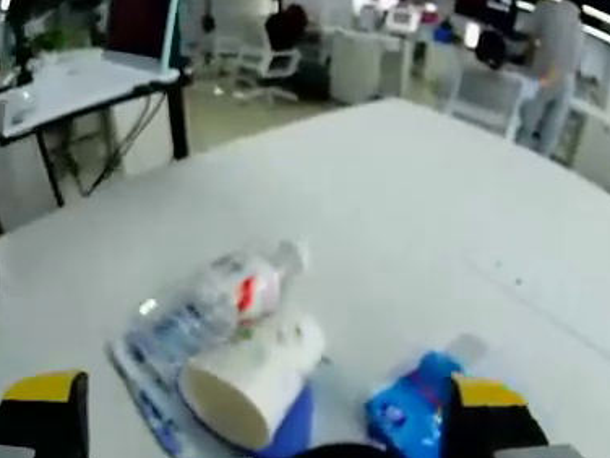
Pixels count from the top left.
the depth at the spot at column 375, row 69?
Roughly 126.1 inches.
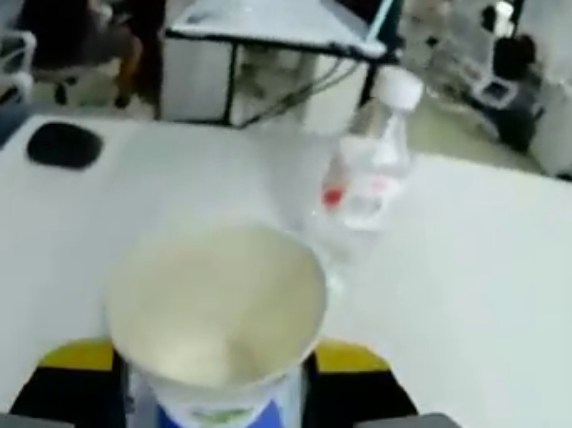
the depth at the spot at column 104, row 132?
Roughly 15.8 inches.
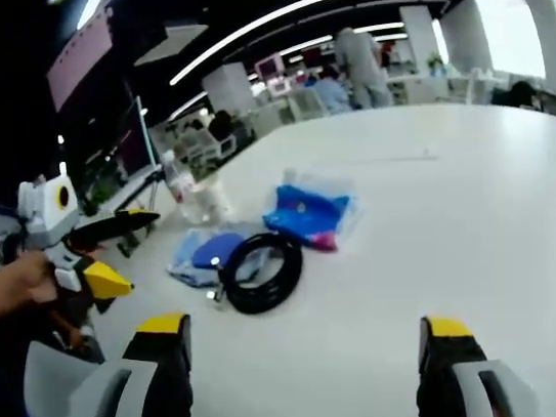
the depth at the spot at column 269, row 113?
Roughly 135.7 inches.
